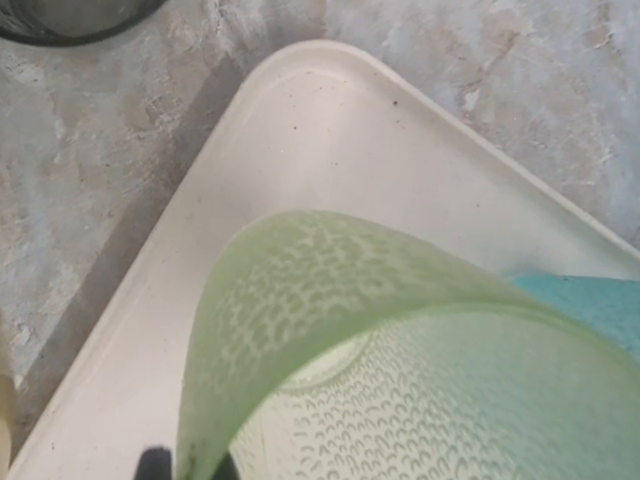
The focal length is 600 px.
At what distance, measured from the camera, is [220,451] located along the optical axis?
0.08 metres

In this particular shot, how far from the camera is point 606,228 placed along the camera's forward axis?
0.809ft

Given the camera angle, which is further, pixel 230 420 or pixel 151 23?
pixel 151 23

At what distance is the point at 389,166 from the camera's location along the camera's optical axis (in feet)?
0.76

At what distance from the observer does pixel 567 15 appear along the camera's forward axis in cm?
24.8

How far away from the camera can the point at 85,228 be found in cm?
20.3

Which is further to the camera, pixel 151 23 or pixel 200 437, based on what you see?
pixel 151 23

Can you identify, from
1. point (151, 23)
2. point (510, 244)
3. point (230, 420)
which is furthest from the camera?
point (510, 244)

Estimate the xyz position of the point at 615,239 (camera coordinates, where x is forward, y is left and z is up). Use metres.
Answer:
(0.248, -0.104, 0.003)

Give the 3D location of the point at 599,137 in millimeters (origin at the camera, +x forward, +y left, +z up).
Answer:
(258, -106, 40)

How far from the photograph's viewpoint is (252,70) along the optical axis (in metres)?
0.21

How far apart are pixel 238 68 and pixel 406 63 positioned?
0.07 meters

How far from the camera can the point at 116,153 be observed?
0.20 m

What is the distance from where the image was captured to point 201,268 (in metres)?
0.21

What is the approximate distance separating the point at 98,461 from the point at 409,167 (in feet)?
0.49

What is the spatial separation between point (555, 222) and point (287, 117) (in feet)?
0.36

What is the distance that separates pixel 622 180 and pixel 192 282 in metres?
0.17

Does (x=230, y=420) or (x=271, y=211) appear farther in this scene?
(x=271, y=211)

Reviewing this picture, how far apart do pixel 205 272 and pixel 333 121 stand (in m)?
0.07

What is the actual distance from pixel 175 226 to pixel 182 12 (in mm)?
72

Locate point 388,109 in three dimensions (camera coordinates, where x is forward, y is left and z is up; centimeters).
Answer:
(22.7, -2.4, 4.6)

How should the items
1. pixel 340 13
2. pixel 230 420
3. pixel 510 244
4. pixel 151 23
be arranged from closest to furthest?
pixel 230 420
pixel 151 23
pixel 340 13
pixel 510 244

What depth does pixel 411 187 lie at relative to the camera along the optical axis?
9.23 inches
